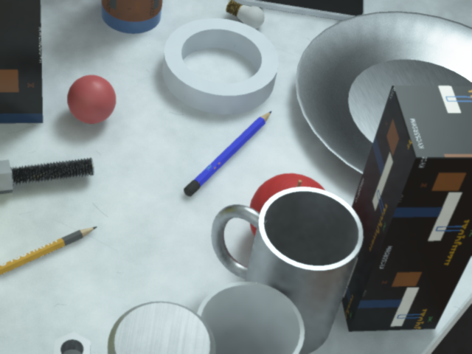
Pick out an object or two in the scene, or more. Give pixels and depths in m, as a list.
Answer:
- box [413, 211]: 0.671 m
- mug [304, 240]: 0.763 m

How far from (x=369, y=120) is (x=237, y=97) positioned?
128mm

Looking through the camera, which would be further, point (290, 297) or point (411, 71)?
point (411, 71)

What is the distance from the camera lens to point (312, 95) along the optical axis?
928mm

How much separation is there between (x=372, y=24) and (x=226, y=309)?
1.358 ft

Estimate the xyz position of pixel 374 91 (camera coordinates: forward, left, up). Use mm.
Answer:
(961, -133, 82)

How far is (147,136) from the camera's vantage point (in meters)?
0.889

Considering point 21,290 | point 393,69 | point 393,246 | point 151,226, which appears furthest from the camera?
point 393,69

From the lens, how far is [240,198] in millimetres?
855

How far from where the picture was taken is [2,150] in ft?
2.810

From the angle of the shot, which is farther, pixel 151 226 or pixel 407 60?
pixel 407 60

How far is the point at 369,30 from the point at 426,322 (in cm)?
34.3

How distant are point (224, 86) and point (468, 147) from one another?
0.318m

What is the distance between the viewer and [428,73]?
3.246 ft

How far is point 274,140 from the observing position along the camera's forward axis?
906 mm

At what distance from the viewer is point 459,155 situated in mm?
636

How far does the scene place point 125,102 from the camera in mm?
913

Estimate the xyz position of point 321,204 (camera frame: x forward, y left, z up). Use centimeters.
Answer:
(72.9, -6.2, -2.0)
